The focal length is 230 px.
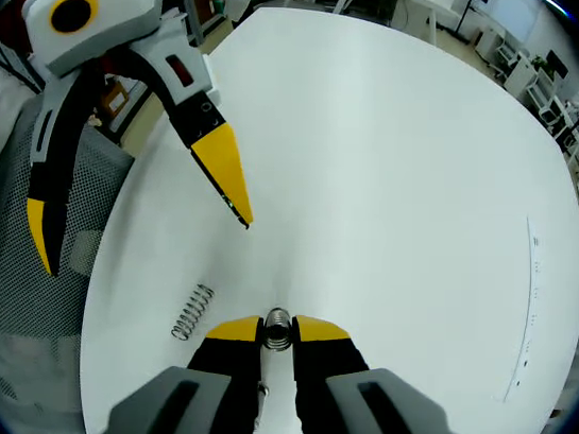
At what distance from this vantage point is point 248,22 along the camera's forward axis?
0.346 meters

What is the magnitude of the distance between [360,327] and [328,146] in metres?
0.179

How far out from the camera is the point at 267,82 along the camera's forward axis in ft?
0.861

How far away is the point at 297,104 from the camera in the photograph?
0.247 meters

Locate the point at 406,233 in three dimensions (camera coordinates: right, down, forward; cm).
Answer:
(11.4, 1.7, 19.6)

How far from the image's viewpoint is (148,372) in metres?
0.142

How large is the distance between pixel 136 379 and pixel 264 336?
175mm

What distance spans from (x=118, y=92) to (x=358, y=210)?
163.4 cm

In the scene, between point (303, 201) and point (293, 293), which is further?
point (303, 201)

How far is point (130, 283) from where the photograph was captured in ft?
0.561

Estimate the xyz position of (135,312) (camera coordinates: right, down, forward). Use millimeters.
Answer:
(-145, 93, 162)

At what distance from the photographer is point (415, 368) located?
151 millimetres

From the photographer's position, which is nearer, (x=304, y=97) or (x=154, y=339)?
(x=154, y=339)

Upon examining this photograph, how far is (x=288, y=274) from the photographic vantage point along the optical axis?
18.2 centimetres

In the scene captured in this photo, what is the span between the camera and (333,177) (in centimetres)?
21.4

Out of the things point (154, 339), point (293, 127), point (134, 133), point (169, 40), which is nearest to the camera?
point (169, 40)

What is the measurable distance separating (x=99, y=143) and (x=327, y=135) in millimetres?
264
